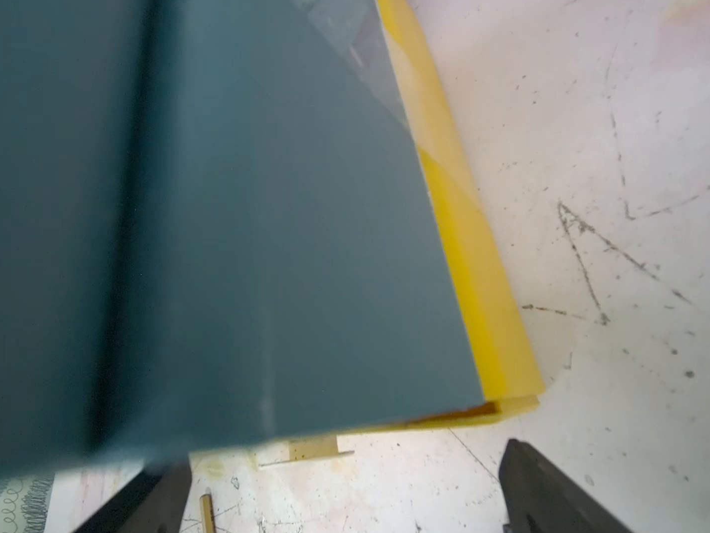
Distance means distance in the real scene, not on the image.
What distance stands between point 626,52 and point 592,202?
63 millimetres

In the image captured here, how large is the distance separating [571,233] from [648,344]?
0.047m

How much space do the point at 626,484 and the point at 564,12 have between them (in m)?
0.193

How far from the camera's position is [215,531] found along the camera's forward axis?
0.234 m

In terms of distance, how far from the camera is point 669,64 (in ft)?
0.459

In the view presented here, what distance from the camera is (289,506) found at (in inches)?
7.89

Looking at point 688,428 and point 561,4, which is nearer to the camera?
point 688,428

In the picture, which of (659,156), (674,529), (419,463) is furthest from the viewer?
(419,463)

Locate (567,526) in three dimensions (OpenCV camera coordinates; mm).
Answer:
(44, 50, 71)

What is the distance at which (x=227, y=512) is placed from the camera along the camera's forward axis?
0.230 meters

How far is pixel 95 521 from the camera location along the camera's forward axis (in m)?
0.064

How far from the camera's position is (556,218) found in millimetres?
151

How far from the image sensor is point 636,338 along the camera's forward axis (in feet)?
0.412

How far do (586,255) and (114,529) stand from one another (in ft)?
0.558

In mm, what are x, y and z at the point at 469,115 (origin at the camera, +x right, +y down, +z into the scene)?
(63, -77, 189)

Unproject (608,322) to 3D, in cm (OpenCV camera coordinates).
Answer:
(9.6, 2.0, 13.2)

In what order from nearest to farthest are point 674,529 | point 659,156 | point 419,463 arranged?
point 674,529
point 659,156
point 419,463

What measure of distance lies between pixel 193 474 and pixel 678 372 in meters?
0.307

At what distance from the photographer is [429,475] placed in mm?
157

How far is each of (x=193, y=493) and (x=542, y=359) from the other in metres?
0.271

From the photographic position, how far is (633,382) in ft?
0.404
